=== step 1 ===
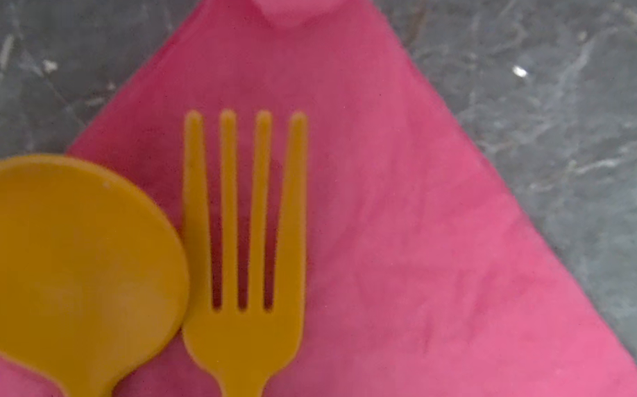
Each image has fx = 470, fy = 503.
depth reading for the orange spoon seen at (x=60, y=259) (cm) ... 7.1
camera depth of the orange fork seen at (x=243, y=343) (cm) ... 8.5
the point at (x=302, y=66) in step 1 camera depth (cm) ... 8.4
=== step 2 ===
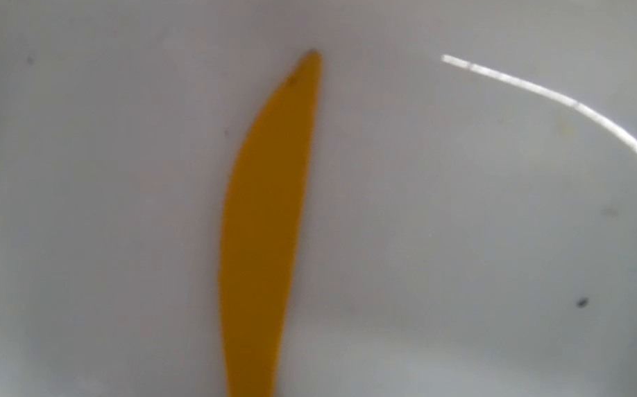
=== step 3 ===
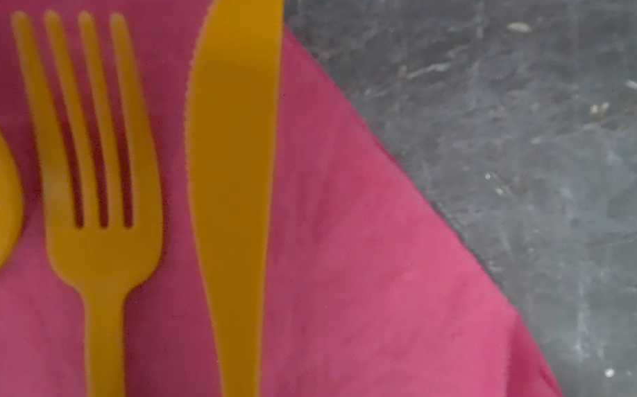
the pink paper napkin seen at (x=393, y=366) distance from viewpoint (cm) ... 10.5
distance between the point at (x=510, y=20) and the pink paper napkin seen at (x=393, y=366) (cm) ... 7.1
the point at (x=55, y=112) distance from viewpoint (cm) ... 7.8
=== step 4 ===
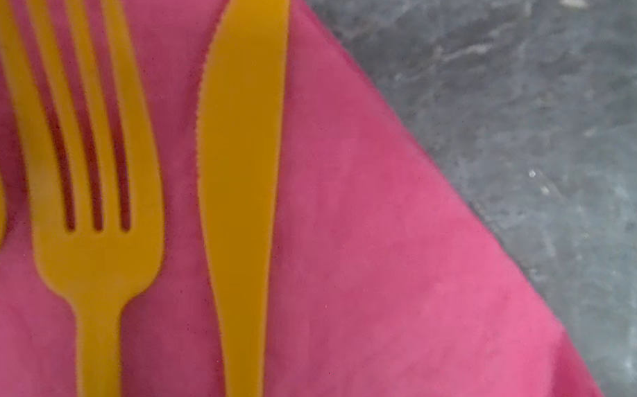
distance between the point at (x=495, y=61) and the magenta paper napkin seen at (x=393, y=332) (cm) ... 4.9
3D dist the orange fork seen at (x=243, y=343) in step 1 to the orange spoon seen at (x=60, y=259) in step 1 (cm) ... 3.6
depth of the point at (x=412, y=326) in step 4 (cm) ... 9.2
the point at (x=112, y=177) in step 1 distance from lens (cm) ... 7.0
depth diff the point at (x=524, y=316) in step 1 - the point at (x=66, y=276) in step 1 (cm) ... 2.8
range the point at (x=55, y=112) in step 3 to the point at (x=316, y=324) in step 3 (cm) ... 6.5
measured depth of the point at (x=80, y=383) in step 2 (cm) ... 8.5
